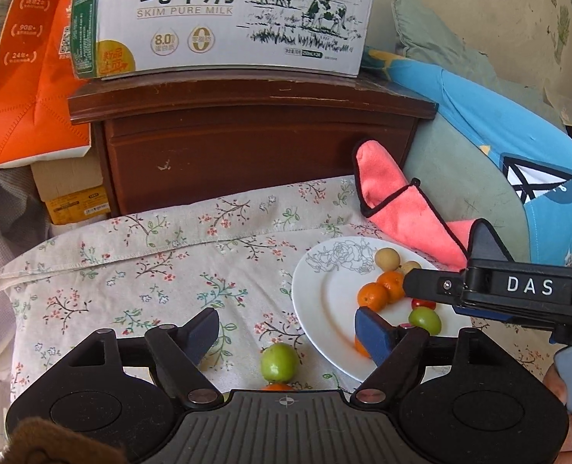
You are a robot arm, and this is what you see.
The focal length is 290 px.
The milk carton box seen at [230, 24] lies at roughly 25.8 centimetres from the camera.
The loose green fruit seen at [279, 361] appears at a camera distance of 19.5 centimetres.
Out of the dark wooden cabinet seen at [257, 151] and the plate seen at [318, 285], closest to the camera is the plate.
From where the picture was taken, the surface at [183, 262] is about 29.3 centimetres away.
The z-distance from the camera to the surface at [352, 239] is 34.3 centimetres.
